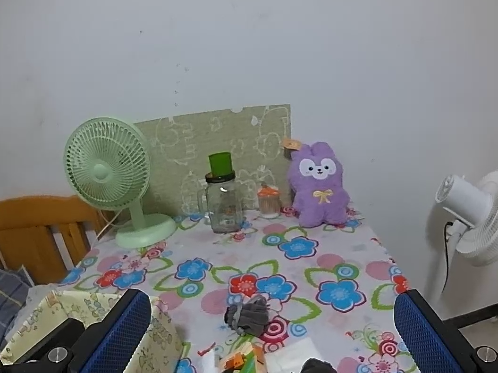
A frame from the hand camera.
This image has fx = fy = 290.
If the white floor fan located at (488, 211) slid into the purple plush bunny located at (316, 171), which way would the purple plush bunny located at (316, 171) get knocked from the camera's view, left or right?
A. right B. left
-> B.
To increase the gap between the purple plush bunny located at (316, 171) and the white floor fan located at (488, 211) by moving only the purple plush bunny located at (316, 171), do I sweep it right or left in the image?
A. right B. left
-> B.
